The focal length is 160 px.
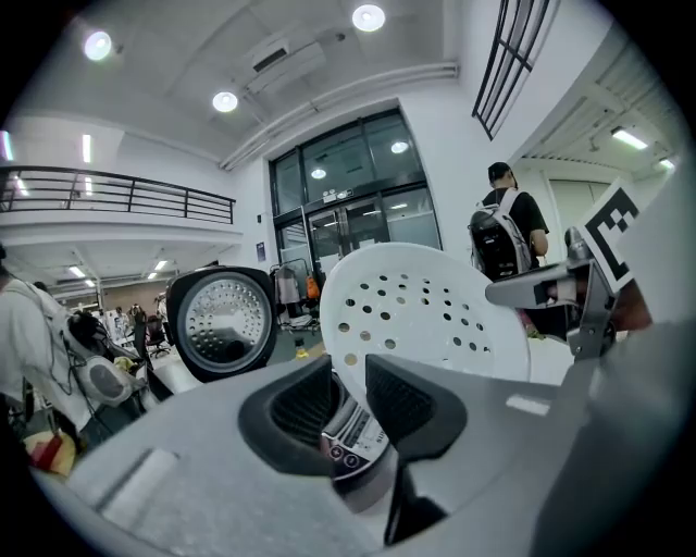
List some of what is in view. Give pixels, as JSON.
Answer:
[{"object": "tray", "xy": [423, 311]}]

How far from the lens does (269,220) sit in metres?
3.651

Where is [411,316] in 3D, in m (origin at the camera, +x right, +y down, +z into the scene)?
(0.064, 0.039, 0.150)

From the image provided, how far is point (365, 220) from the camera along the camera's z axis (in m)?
3.075

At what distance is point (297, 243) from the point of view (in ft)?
12.277

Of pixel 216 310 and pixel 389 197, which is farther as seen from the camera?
pixel 389 197

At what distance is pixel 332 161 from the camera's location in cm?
321.6

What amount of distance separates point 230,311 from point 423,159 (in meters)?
3.319

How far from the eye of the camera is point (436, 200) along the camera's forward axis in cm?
236.0

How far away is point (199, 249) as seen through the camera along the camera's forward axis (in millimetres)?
3558

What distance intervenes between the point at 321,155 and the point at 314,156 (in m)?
0.180

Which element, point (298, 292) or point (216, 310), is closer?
point (216, 310)

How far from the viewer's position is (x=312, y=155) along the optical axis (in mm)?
3361

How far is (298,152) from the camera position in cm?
338.1

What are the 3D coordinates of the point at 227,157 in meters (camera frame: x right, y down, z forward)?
(-3.193, -3.225, 3.264)

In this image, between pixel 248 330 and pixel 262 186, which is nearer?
pixel 248 330

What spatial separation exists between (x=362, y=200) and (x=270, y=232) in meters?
2.271

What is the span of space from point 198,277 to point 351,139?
4089mm
